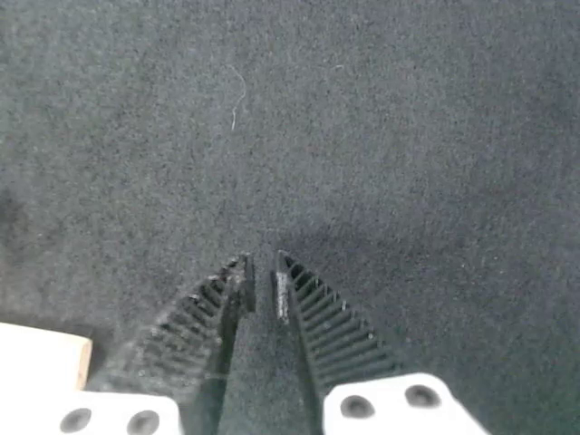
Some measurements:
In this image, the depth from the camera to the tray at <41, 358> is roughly 0.135 metres.
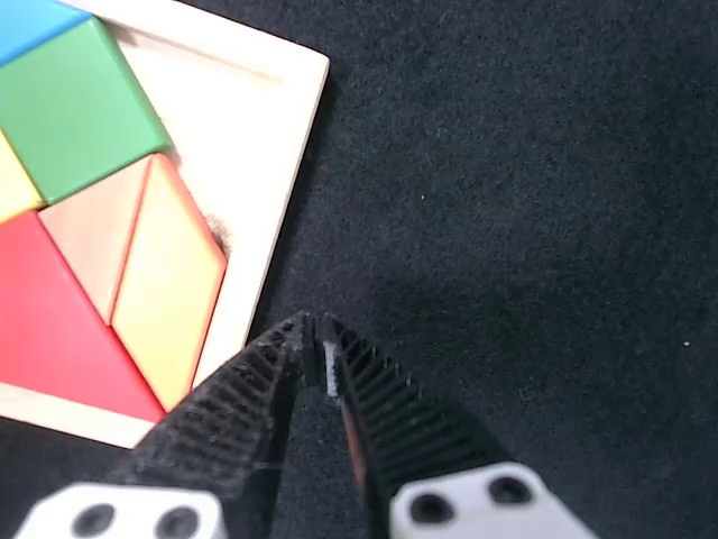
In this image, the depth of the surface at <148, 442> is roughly 0.088 metres.
